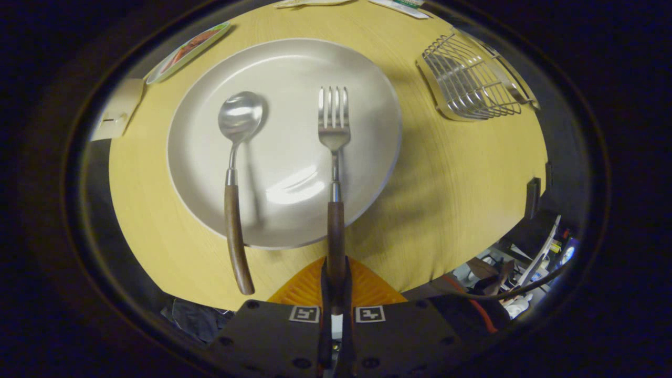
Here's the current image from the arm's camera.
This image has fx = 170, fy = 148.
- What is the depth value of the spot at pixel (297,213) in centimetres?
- 13.8cm
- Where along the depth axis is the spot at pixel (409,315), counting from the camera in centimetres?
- 5.5cm
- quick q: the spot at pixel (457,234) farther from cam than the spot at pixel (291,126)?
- Yes
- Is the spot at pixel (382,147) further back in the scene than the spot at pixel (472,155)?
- No
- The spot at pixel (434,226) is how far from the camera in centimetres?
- 15.8cm
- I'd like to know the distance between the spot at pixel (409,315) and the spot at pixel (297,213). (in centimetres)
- 11.6cm
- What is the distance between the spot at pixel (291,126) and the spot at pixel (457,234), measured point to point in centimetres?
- 21.7cm
